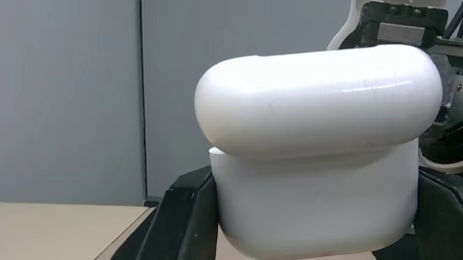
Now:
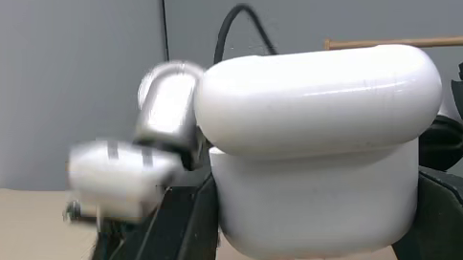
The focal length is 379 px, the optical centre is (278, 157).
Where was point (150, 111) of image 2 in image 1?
moved
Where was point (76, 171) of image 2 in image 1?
moved
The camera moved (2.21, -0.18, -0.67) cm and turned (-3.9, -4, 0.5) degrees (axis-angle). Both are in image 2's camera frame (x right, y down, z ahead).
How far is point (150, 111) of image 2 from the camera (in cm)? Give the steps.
In image 1: it moved, so can't triangulate
Estimated depth ~ 27.1 cm
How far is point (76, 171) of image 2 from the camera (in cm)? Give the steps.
In image 1: it moved, so can't triangulate
Estimated depth ~ 22.2 cm
